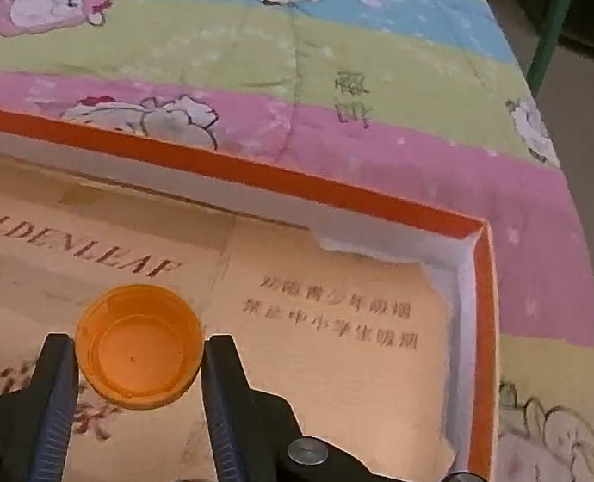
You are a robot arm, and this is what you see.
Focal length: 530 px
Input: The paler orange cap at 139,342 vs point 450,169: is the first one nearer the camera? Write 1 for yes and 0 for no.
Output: 1
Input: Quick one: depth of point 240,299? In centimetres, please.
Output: 21 centimetres.
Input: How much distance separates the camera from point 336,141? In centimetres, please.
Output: 30 centimetres.
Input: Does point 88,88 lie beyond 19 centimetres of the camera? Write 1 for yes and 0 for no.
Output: 1
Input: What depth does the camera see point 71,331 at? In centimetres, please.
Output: 19 centimetres.
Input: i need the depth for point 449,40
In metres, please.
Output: 0.41 metres.
